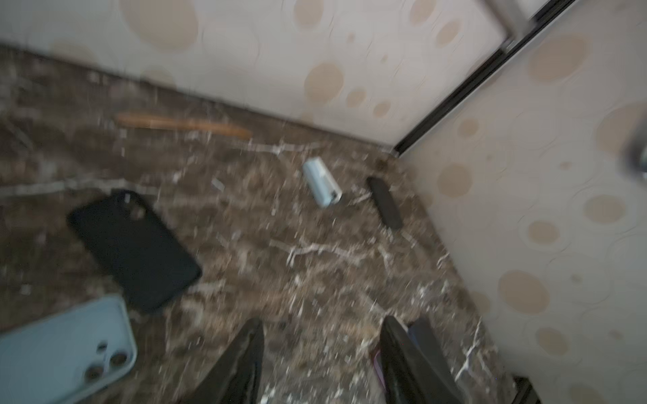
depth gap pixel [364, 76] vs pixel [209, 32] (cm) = 17.8
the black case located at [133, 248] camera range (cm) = 27.6
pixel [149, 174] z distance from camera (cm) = 33.1
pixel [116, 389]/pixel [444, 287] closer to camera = pixel [116, 389]
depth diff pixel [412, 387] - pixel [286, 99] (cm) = -50.4
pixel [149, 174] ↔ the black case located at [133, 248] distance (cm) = 10.8
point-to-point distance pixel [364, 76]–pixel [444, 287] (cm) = 54.6
